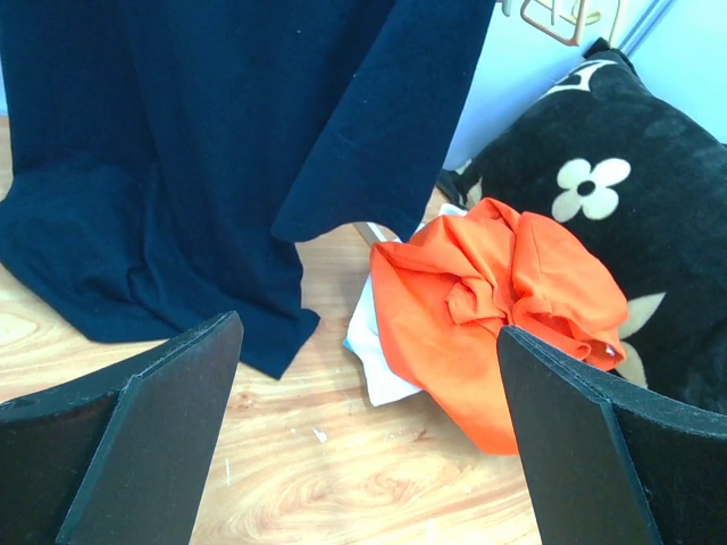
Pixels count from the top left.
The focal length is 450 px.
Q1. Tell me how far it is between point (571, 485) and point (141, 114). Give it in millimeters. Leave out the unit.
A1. 466

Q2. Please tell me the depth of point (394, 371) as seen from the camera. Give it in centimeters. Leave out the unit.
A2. 43.4

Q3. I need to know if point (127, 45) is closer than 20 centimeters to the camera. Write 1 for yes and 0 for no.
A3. 0

